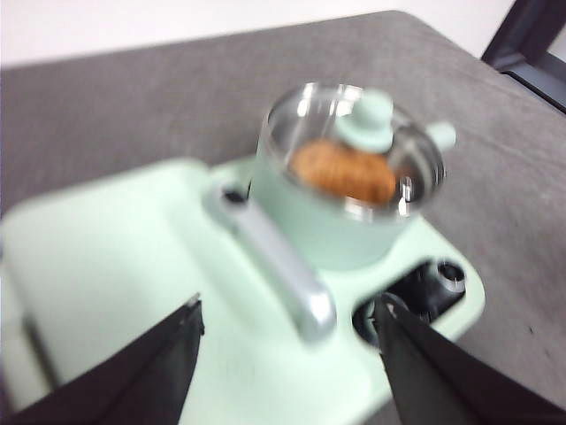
From where this photo was taken, how far away is the lid near (371, 124) in inches? Answer: The camera is 12.2 inches from the lid near (371, 124).
Is pixel (428, 105) or pixel (325, 196) the nearer one? Answer: Pixel (325, 196) is closer.
Give me the depth of the steamer near (318, 221). Use inches. Answer: Depth: 11.8 inches.
How far is the orange-brown potatoes near (340, 171) from me, looking through this camera in inches? Answer: The camera is 12.6 inches from the orange-brown potatoes near (340, 171).
How far is the orange-brown potatoes near (340, 171) to the steamer near (318, 221) in inches? Answer: About 1.9 inches, straight-line.
Can you tell how far pixel (189, 78) is from the camera in inches? Answer: Estimated at 22.8 inches.
